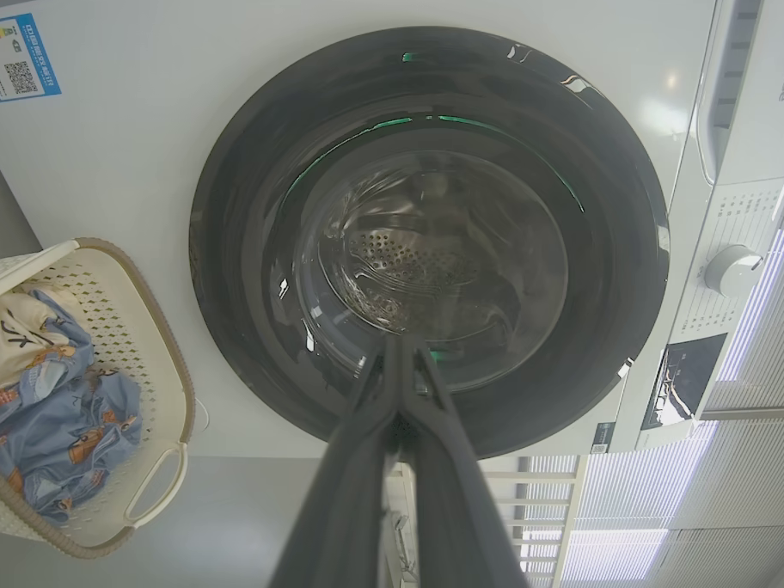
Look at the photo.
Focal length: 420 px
If only the left half of the picture were kept, would the basket at pixel (149, 358) be cropped out?
no
Swinging the camera right or left would put the round white knob farther from the centre of view. Which is it?
left
Would the round white knob be left of centre in a horizontally flipped copy of this image?
yes
